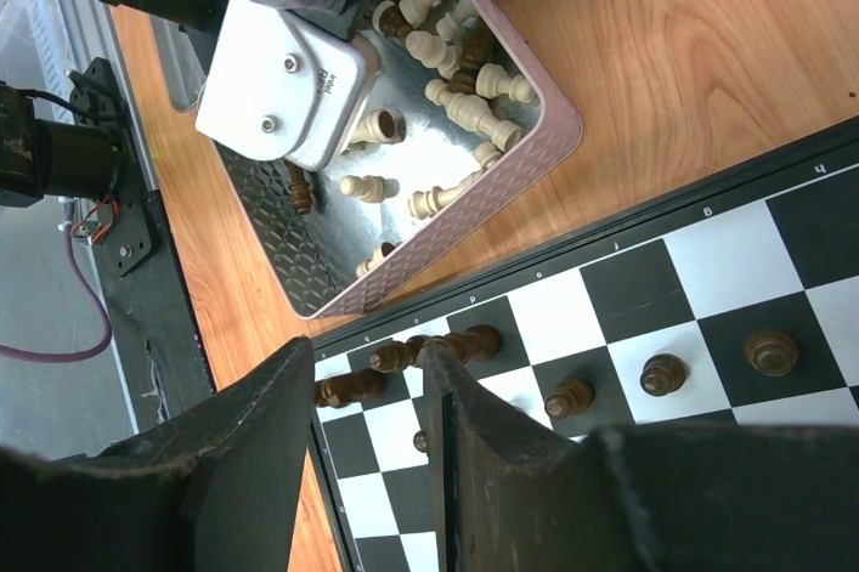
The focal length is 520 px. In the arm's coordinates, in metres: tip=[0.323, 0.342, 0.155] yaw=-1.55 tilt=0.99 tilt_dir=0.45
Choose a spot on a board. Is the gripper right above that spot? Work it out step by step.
Board: at (766, 249)
Going straight down, the gripper lands at: (511, 321)
Gap right in the picture ≈ 0.100 m
Gap up in the picture ≈ 0.030 m
Picture right, in the arm's axes = (cos(yaw), sin(yaw)) = (cos(-1.55), sin(-1.55)) = (0.021, -1.000)
Picture up, in the arm's axes = (-sin(yaw), cos(yaw)) = (1.000, 0.021)
Move = gap right * picture right + gap up * picture up = 0.100 * (0.021, -1.000) + 0.030 * (1.000, 0.021) = (0.032, -0.099) m
New position = tip + move = (0.323, 0.342) + (0.032, -0.099) = (0.355, 0.243) m
Length of the move = sqrt(0.032^2 + (-0.099)^2) = 0.104 m
Lined up (within 0.02 m)? 0.104 >= 0.02, so no
